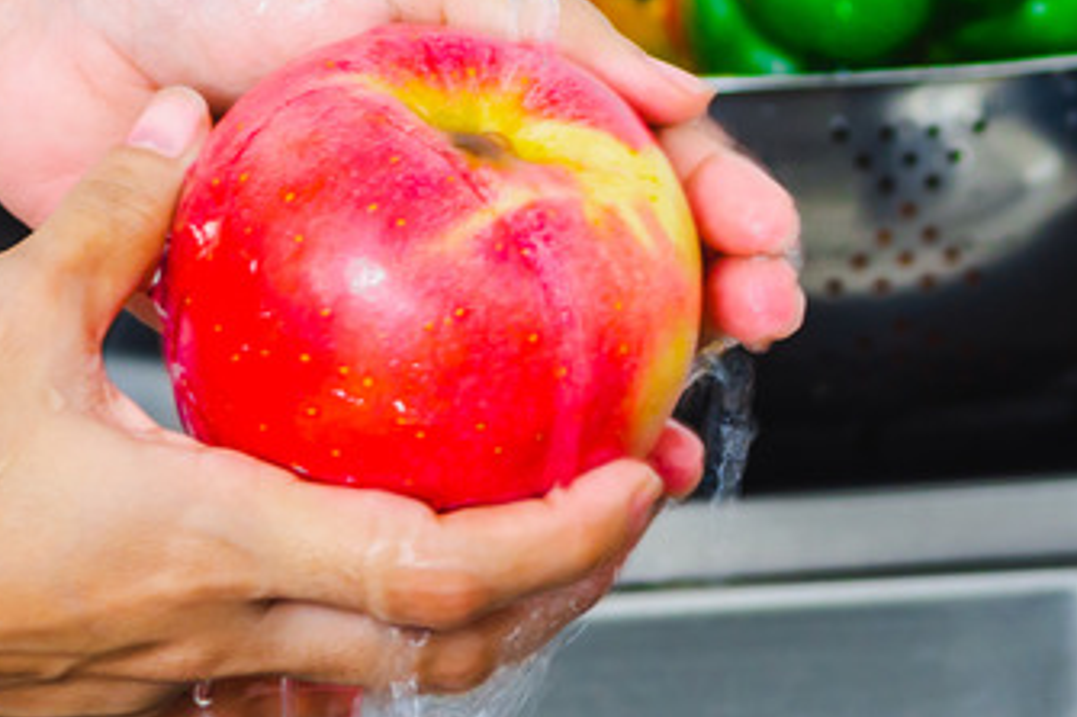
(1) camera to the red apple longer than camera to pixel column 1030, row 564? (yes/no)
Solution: No.
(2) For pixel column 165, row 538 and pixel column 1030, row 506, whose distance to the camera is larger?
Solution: That would be pixel column 1030, row 506.
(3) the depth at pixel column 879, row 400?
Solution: The camera is 846 mm from pixel column 879, row 400.
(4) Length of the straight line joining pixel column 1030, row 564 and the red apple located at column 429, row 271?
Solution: Around 209 mm.
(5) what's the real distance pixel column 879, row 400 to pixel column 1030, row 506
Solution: Roughly 41 mm in a straight line.
